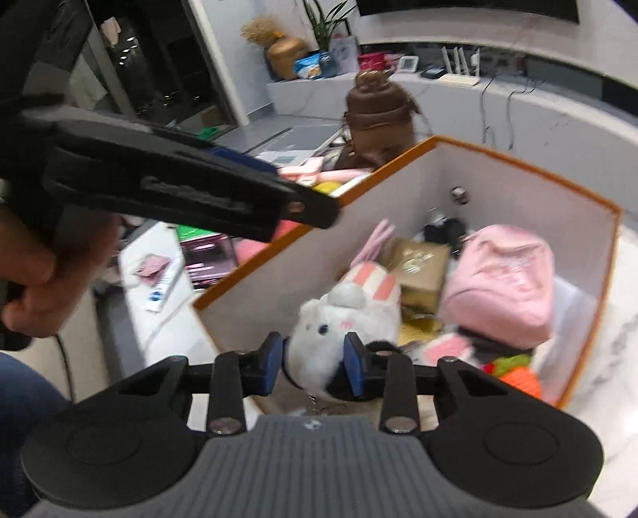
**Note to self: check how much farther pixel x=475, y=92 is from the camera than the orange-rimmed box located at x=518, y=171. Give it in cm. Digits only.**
76.5

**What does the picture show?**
It shows a black gripper in front of an open box filled with a plush toy, a pink pouch and other small items.

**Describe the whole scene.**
A black gripper reaches toward an open white box with an orange rim, which holds a white plush toy, a pink pouch, a gold box and other small items. Another black device and part of a person's hand are at the left. Behind the box are a cluttered pale surface and a ledge with a plant, a brown vase and some electronics.

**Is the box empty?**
No, it has several things in it.

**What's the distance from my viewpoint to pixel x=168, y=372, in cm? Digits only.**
7.7

